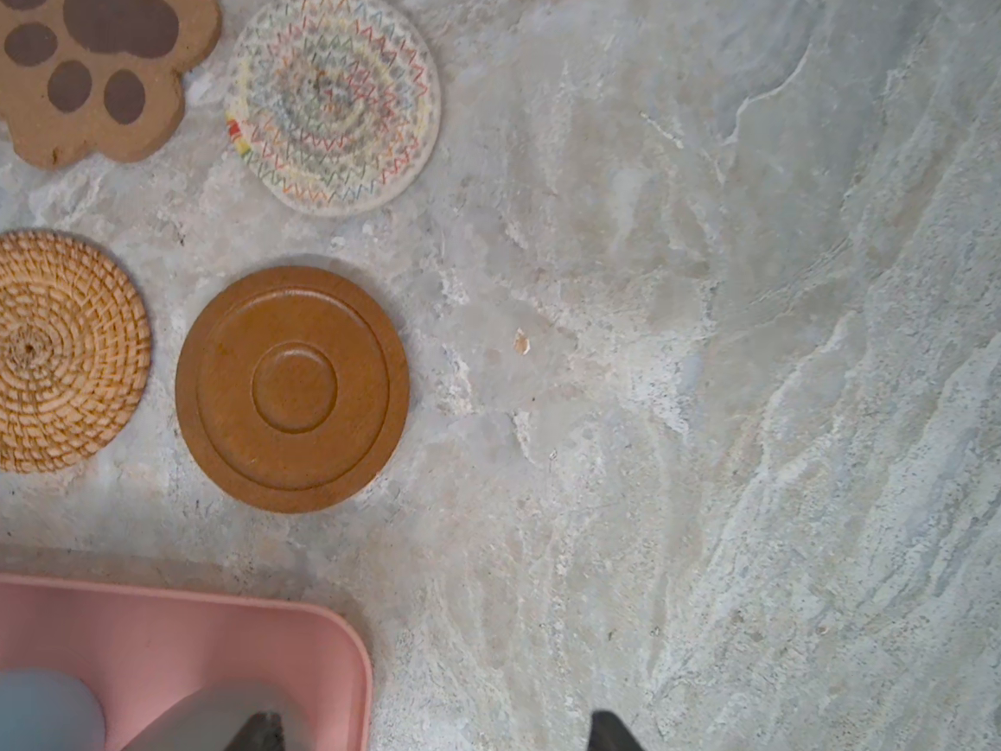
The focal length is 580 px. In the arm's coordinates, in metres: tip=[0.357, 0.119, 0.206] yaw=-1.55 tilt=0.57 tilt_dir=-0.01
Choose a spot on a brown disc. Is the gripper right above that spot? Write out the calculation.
Brown disc: pixel (291, 381)
Spot straight below the gripper: (406, 570)
Gap right in the image ~ -0.056 m
Gap up in the image ~ 0.085 m
Image right, in the arm's axes = (cos(yaw), sin(yaw)) = (cos(-1.55), sin(-1.55)) = (0.021, -1.000)
Image up, in the arm's axes = (-sin(yaw), cos(yaw)) = (1.000, 0.021)
Move = gap right * image right + gap up * image up = -0.056 * (0.021, -1.000) + 0.085 * (1.000, 0.021) = (0.084, 0.058) m
Target = tip + move = (0.357, 0.119) + (0.084, 0.058) = (0.441, 0.177) m
Distance to move = sqrt(0.084**2 + 0.058**2) = 0.102 m
Lined up (within 0.02 m)? 0.102 >= 0.02, so no
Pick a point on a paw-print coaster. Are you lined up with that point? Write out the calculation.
Paw-print coaster: pixel (90, 6)
Spot straight below the gripper: (406, 570)
Gap right in the image ~ -0.155 m
Gap up in the image ~ 0.256 m
Image right, in the arm's axes = (cos(yaw), sin(yaw)) = (cos(-1.55), sin(-1.55)) = (0.021, -1.000)
Image up, in the arm's axes = (-sin(yaw), cos(yaw)) = (1.000, 0.021)
Move = gap right * image right + gap up * image up = -0.155 * (0.021, -1.000) + 0.256 * (1.000, 0.021) = (0.253, 0.160) m
Target = tip + move = (0.357, 0.119) + (0.253, 0.160) = (0.610, 0.279) m
Distance to move = sqrt(0.253**2 + 0.160**2) = 0.299 m
Lined up (within 0.02 m)? 0.299 >= 0.02, so no
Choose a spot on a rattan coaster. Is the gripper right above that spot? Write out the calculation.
Rattan coaster: pixel (32, 352)
Spot straight below the gripper: (406, 570)
Gap right in the image ~ -0.178 m
Gap up in the image ~ 0.099 m
Image right, in the arm's axes = (cos(yaw), sin(yaw)) = (cos(-1.55), sin(-1.55)) = (0.021, -1.000)
Image up, in the arm's axes = (-sin(yaw), cos(yaw)) = (1.000, 0.021)
Move = gap right * image right + gap up * image up = -0.178 * (0.021, -1.000) + 0.099 * (1.000, 0.021) = (0.095, 0.180) m
Target = tip + move = (0.357, 0.119) + (0.095, 0.180) = (0.452, 0.299) m
Distance to move = sqrt(0.095**2 + 0.180**2) = 0.204 m
Lined up (within 0.02 m)? 0.204 >= 0.02, so no
